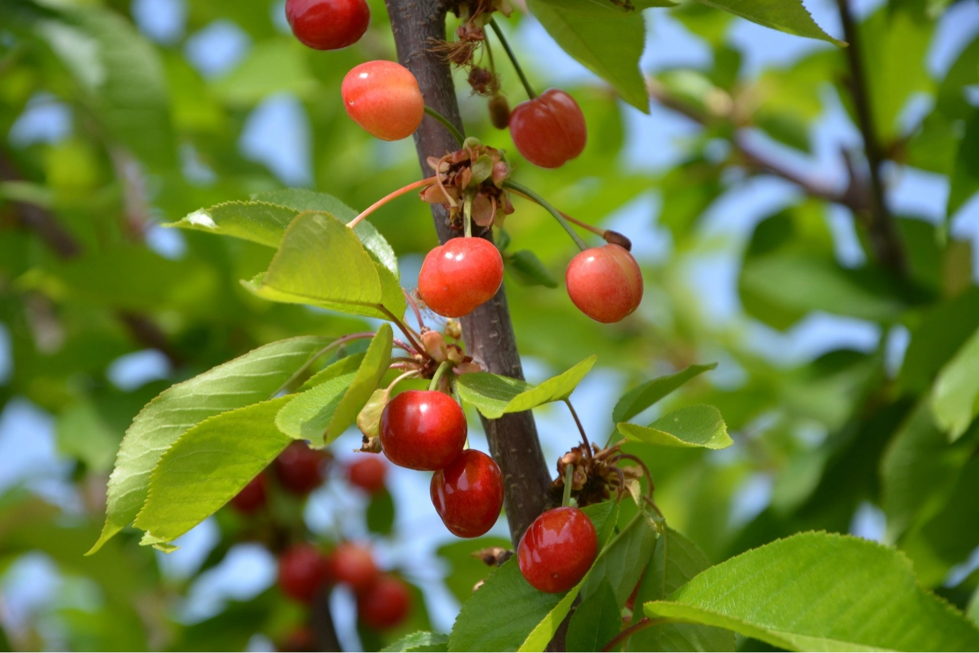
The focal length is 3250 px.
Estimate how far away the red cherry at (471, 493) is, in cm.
74.5
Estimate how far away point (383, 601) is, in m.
1.222
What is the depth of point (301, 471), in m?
1.268
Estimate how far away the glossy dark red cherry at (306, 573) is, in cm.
119.7
